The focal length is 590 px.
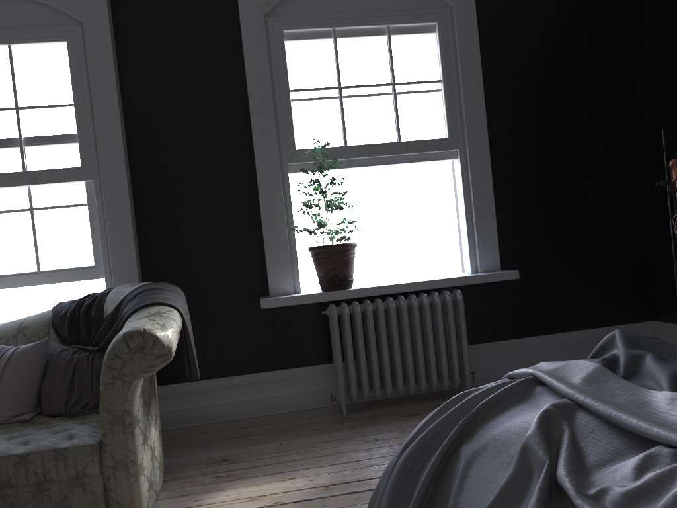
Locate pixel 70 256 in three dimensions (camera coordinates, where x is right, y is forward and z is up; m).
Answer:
(-1.97, 4.30, 0.06)

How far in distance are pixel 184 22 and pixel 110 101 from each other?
0.84 m

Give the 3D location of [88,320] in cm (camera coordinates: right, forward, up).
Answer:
(-154, 362, -34)

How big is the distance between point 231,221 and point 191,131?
74 centimetres

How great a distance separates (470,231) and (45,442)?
327 centimetres

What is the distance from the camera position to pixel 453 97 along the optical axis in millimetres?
4624

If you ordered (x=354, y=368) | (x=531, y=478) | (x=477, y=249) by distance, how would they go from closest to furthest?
1. (x=531, y=478)
2. (x=354, y=368)
3. (x=477, y=249)

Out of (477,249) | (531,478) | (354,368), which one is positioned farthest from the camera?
(477,249)

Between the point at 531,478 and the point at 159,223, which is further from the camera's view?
the point at 159,223

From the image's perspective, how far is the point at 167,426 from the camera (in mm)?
4410

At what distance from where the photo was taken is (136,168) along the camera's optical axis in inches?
173

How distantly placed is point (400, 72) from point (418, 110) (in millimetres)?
330

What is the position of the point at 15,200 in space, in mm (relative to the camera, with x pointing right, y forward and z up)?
(-2340, 4246, 470)

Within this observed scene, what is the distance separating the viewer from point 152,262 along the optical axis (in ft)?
14.5

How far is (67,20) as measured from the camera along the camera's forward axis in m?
4.22

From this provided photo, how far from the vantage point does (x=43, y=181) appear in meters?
4.20

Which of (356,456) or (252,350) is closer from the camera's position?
(356,456)

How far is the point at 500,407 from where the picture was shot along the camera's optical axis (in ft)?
6.44

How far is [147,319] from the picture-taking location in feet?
9.66

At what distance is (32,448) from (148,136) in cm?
245

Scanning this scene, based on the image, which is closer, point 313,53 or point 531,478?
point 531,478

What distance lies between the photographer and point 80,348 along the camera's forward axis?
3478mm

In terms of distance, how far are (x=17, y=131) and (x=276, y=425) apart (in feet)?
9.20
